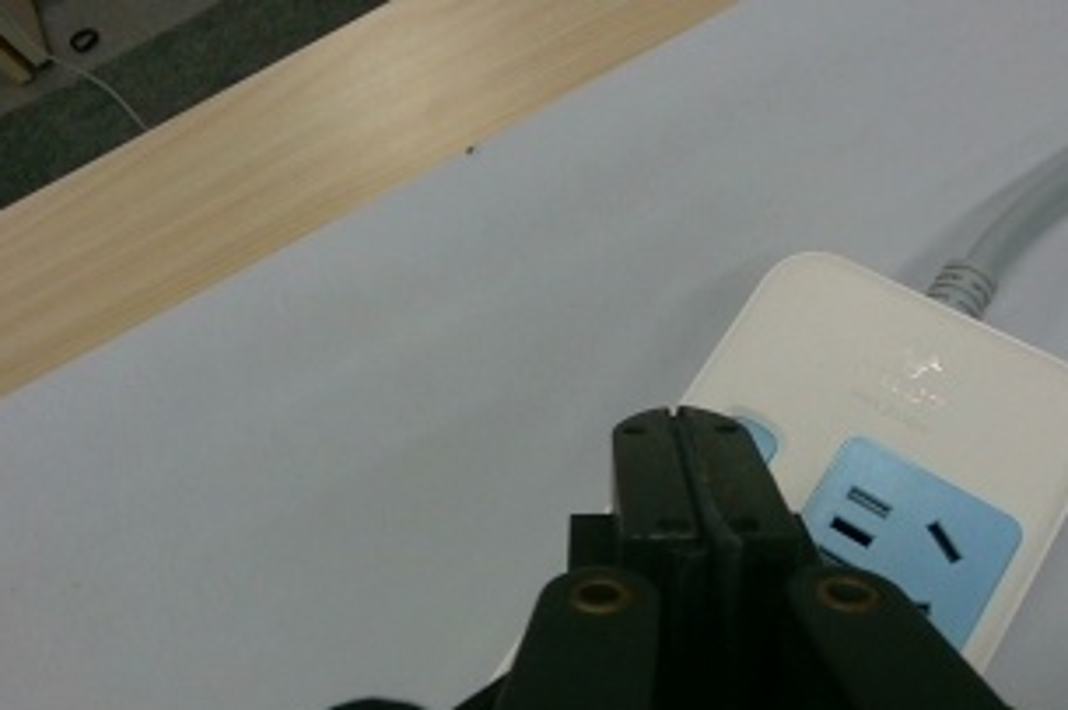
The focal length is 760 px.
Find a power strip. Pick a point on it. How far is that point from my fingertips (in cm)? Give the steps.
Where the fingertips would meet: at (681, 463), depth: about 11.2 cm
Power strip: at (929, 428), depth: about 14.1 cm
Forward = object depth - fingertip depth = 14.1 - 11.2 = 2.9 cm
Right of the fingertips: about 4.9 cm
Down from the fingertips: about -0.5 cm
Distance = sqrt(forward^2 + right^2 + down^2) = sqrt(2.9^2 + 4.9^2 + (-0.5)^2) = 5.7 cm
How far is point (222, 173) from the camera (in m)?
0.265
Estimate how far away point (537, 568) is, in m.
0.174
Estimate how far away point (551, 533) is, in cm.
17.7
